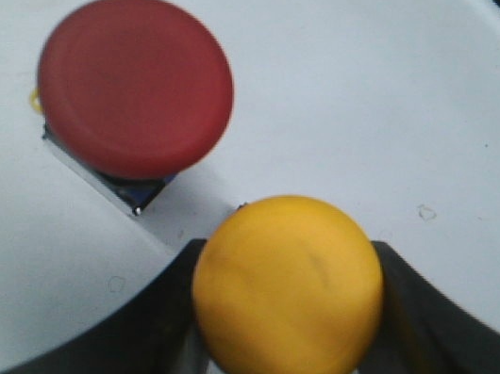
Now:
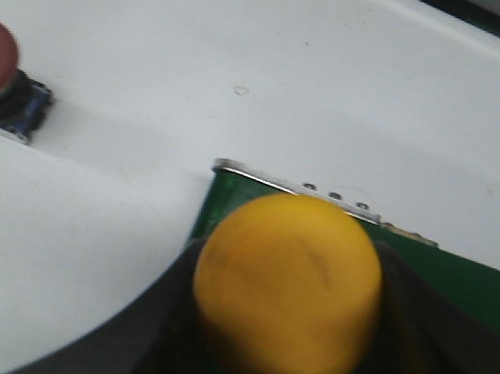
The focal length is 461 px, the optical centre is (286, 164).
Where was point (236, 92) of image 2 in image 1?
[424, 215]
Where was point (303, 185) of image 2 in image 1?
out of view
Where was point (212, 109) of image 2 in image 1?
[390, 231]
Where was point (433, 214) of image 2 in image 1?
out of view
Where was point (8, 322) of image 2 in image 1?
out of view
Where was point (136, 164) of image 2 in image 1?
hidden
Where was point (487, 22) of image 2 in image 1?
out of view
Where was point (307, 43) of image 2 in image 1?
out of view
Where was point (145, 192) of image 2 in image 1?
hidden
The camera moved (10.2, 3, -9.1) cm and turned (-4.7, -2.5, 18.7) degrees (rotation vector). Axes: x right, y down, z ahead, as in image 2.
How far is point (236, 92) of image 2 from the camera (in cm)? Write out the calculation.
Match in image 1: (424, 215)
Lens distortion: small
Corrected for the turn = (424, 215) rotated by (4.7, 2.5, -18.7) degrees = (449, 127)
Parallax in x = 449 − 236 = 213 px
Pixels from centre = 449 − 286 = 163 px
Depth = (focal length × move right − pixels from centre × move ahead) / parallax = (461 × 10.2 − 163 × (-9.1)) / 213 = (4702.2 − (-1483.3)) / 213 = 6185.5 / 213 = 29.0 cm
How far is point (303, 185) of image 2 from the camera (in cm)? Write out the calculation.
Match in image 1: out of view, so can't triangulate
Estimated depth ≈ 28.0 cm
